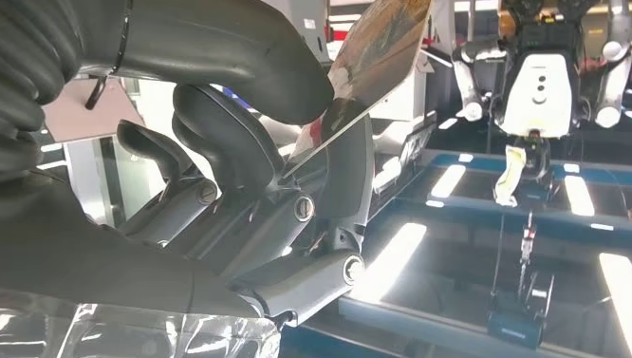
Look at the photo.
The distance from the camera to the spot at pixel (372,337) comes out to 9 feet.
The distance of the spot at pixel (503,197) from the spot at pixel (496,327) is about 2 feet.
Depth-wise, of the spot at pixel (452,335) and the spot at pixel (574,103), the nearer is the spot at pixel (574,103).
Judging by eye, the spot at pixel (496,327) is 7 feet from the camera.
